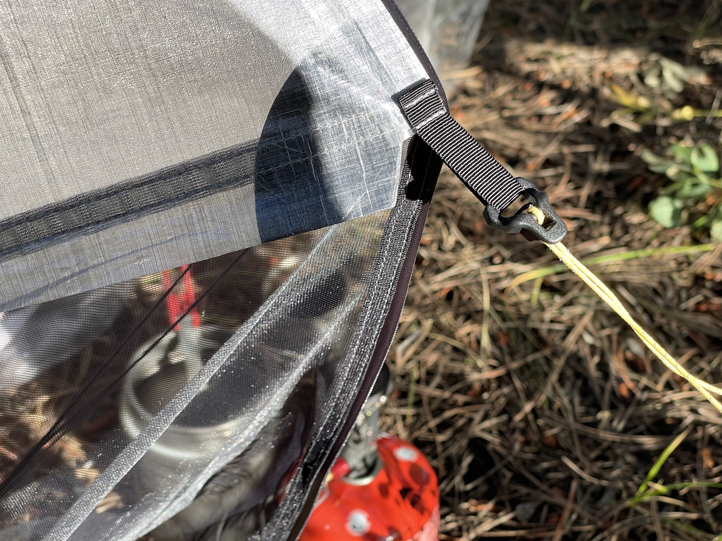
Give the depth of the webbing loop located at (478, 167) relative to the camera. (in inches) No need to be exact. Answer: 13in
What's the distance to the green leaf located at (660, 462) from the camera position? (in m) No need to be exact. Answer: 0.51m
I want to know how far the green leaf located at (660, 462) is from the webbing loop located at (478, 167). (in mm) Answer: 284mm
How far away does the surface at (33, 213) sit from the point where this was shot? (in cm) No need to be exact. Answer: 32cm
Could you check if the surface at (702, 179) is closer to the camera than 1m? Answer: yes
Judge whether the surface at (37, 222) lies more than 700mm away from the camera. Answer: no
